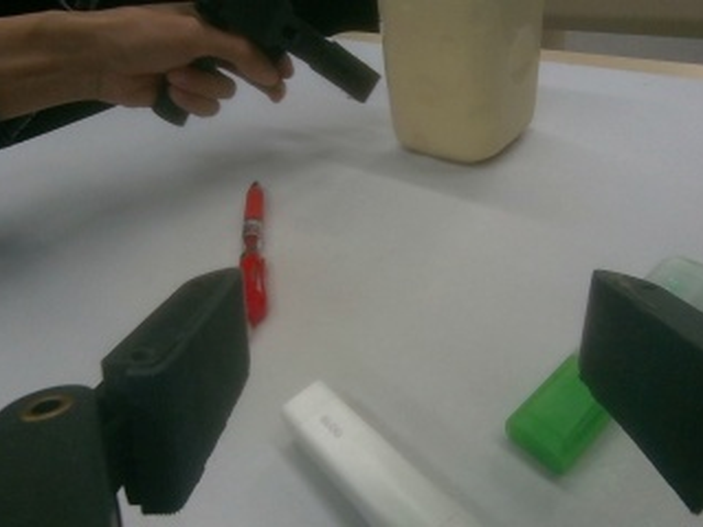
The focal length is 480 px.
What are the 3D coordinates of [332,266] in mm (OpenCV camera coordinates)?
(-10, 2, 264)

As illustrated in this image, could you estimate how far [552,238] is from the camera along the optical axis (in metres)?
0.25

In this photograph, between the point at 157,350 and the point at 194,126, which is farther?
the point at 194,126

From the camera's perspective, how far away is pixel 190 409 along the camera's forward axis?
0.234 ft

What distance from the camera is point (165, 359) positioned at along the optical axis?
0.219 ft

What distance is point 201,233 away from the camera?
309 mm

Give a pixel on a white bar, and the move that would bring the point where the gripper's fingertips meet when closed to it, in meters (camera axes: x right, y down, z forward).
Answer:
(367,462), offset (-0.008, 0.056, 0.038)

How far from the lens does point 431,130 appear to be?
1.054 ft

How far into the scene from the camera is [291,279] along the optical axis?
26.0cm

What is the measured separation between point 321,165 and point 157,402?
0.31 meters

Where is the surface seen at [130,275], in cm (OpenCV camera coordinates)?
(-12.9, 0.7, 28.5)

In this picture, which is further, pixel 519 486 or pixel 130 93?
pixel 130 93

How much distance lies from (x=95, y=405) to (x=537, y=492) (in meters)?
0.14

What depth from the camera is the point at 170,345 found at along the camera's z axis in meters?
0.07

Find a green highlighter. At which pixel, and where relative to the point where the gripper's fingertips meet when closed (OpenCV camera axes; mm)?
(559,418), offset (57, 46, 46)

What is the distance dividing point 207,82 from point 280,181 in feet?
0.27

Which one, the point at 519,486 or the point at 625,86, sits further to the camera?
the point at 625,86

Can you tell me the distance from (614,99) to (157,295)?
1.193 ft

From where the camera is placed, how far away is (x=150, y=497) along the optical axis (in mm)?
70
